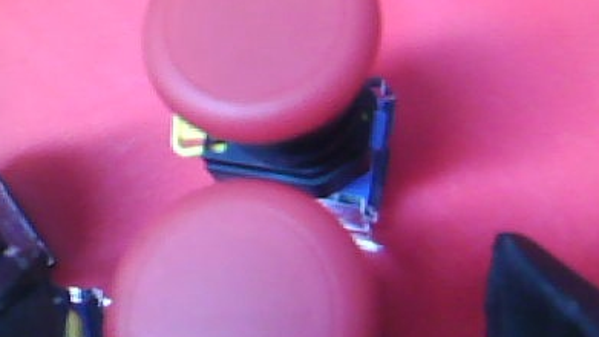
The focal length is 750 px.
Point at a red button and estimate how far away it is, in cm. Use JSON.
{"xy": [261, 26], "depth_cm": 11.8}
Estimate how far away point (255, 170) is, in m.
0.150
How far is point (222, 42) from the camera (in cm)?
11.8
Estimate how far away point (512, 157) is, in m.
0.180
